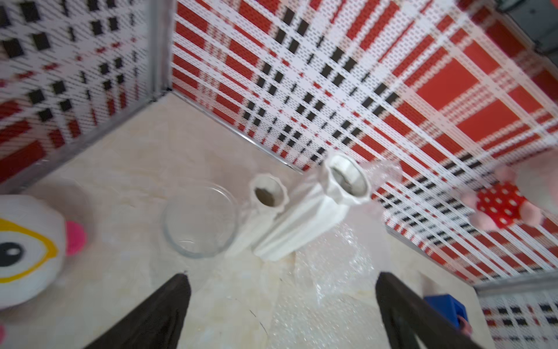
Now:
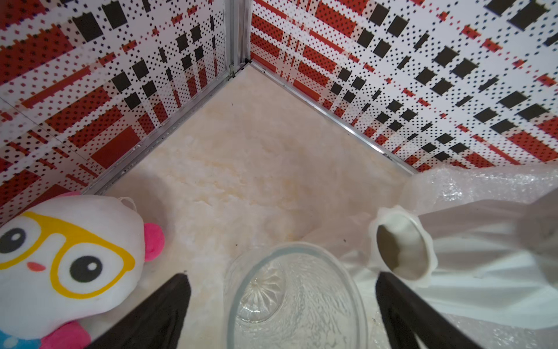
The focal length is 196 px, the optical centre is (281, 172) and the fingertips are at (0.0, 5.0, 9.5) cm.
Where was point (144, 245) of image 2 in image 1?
[66, 238]
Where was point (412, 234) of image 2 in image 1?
[278, 189]
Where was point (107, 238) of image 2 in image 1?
[29, 227]
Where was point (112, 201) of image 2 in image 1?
[30, 199]
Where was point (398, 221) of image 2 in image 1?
[270, 183]
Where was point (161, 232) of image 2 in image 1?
[82, 231]
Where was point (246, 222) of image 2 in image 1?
[171, 218]
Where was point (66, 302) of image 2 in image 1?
out of view
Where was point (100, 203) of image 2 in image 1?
[18, 200]
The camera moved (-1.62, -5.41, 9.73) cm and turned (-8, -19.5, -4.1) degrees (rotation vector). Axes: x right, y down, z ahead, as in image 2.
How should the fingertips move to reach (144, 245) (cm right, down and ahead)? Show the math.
Same point in image 1: (66, 238)
Lens distortion: small
With the camera's turn undone = (66, 238) rotated by (8, 19.5, 4.1) degrees = (177, 187)
Shift in y = 187 − 245 = -58 px
Pixels from centre = 187 − 172 = 15 px
Depth = (focal length × move down − pixels from centre × move ahead) / shift = (196 × (-5.41) − 15 × 9.73) / (-58) = (-1060.36 − 145.95) / (-58) = -1206.31 / (-58) = 20.8 cm
Right of the camera ≈ -14.6 cm
Down from the camera ≈ 7.3 cm
From the fingertips = (right, down, depth) − fingertips = (-14.6, 7.3, 20.8) − (0.0, 5.0, 9.5) = (-14.6, 2.3, 11.3) cm
Between the fingers? no
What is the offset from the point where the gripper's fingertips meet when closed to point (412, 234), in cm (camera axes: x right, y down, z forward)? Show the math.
Same point in image 1: (278, 189)
Lens distortion: small
With the camera's turn undone = (278, 189) rotated by (8, 19.5, 4.1) degrees = (347, 164)
Shift in y = 164 − 234 = -70 px
Pixels from centre = 164 − 172 = -8 px
Depth = (focal length × move down − pixels from centre × move ahead) / shift = (196 × (-5.41) − (-8) × 9.73) / (-70) = (-1060.36 − (-77.84)) / (-70) = -982.52 / (-70) = 14.0 cm
Right of the camera ≈ 9.4 cm
Down from the camera ≈ 4.2 cm
From the fingertips = (right, down, depth) − fingertips = (9.4, 4.2, 14.0) − (0.0, 5.0, 9.5) = (9.4, -0.8, 4.5) cm
Between the fingers? no
